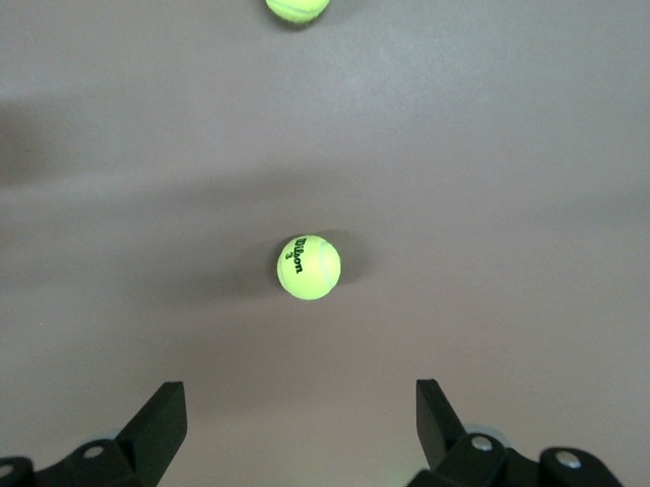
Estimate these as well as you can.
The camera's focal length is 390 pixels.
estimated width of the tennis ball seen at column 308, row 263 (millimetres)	65
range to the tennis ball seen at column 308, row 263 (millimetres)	402
